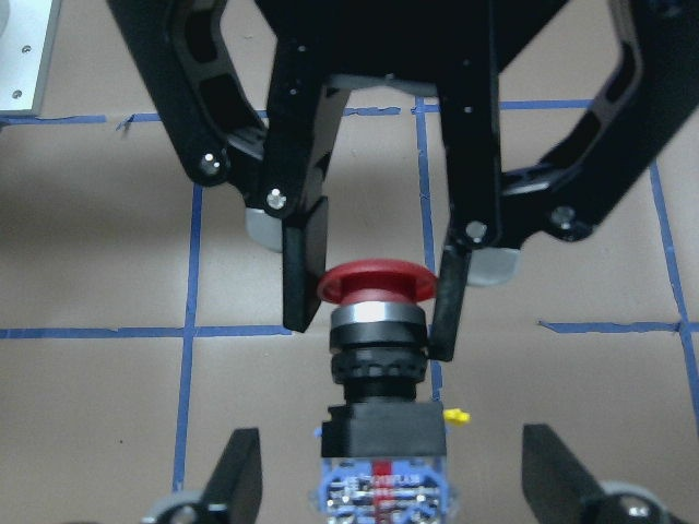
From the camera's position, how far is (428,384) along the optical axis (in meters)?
0.47

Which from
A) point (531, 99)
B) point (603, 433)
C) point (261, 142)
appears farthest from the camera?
point (531, 99)

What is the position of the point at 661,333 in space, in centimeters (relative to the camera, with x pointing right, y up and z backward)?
(29.0, -7.1, -47.8)

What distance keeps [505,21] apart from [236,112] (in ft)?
0.28

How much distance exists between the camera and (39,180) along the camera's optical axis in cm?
54.6

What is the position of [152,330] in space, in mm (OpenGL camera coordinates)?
(-200, -70, -496)

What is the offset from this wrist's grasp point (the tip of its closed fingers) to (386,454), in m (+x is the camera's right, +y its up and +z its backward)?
(-0.001, -0.003, -0.003)

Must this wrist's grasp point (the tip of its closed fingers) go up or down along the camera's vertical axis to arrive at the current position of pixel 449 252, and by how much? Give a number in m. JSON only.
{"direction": "up", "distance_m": 0.062}

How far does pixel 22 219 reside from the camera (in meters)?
0.53

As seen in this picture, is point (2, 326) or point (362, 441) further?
point (2, 326)

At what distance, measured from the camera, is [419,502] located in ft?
0.53

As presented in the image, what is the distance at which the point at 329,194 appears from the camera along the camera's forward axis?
0.53 m

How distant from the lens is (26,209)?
1.762 ft

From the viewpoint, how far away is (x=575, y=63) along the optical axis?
0.56 meters

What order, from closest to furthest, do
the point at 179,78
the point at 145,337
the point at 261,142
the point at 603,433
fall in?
the point at 179,78, the point at 261,142, the point at 603,433, the point at 145,337

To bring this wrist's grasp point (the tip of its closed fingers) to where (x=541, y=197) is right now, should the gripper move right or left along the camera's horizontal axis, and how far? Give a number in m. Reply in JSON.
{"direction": "right", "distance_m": 0.042}

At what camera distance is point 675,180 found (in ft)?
1.71

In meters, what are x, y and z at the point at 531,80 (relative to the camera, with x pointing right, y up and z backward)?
(0.195, 0.198, -0.559)

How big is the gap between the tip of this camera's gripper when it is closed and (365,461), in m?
0.01

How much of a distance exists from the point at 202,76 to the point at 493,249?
10.1 cm

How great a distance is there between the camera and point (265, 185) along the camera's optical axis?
156 millimetres

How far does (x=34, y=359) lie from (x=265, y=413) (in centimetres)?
23.6

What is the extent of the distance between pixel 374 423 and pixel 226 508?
0.07 m

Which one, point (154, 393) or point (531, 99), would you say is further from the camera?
point (531, 99)

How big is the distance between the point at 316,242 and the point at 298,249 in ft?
0.04

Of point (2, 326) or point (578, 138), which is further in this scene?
point (2, 326)

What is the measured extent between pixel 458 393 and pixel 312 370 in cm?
13.8
